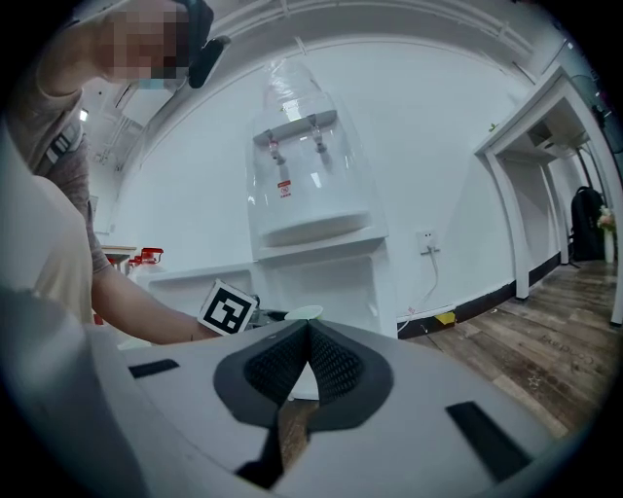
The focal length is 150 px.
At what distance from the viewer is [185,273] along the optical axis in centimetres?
27.2

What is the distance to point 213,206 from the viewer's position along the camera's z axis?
0.711 meters

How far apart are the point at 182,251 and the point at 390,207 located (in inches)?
45.67

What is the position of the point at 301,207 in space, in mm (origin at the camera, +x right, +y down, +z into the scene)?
(-27, -89, 338)

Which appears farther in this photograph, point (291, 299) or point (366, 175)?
point (291, 299)

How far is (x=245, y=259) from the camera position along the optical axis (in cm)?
64.3

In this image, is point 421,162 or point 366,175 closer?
point 366,175

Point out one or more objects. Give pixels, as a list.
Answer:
- dispenser [312, 214]

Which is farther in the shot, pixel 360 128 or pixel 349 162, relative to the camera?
pixel 360 128

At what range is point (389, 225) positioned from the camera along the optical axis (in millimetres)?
523

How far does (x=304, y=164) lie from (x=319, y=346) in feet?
1.241

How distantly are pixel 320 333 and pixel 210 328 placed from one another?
0.563 feet

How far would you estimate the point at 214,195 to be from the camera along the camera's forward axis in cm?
71.9

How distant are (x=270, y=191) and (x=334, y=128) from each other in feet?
0.785

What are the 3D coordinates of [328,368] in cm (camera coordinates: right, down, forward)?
(0.9, 7.2, 7.1)

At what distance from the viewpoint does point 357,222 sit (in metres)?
0.267

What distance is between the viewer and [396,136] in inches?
21.11

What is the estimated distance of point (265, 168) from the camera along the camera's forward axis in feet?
1.199
